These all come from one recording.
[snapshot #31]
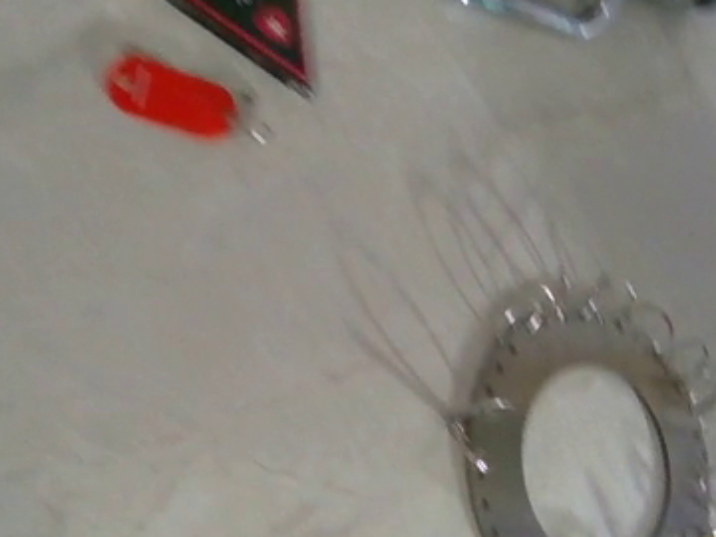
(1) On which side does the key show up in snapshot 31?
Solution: left
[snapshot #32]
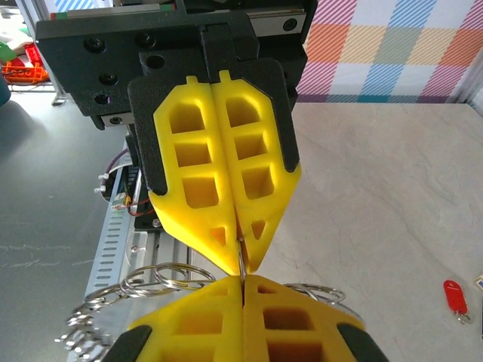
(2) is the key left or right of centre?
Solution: right
